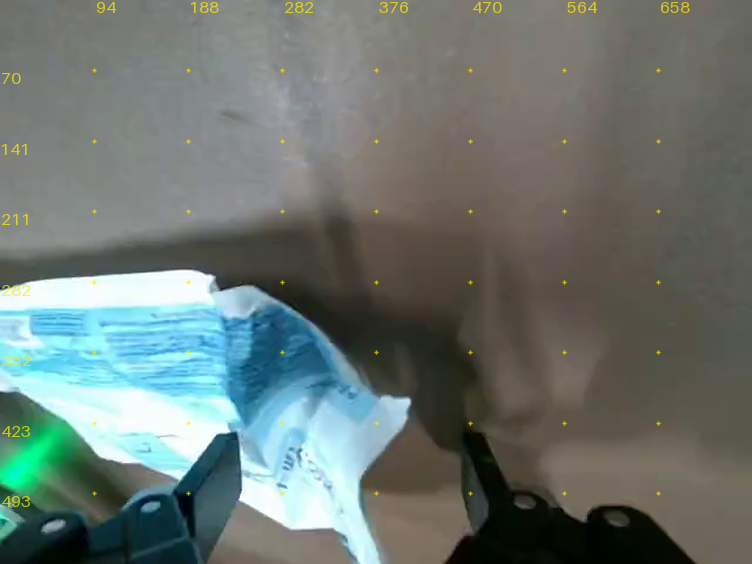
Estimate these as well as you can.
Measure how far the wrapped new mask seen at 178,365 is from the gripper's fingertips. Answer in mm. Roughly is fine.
64 mm
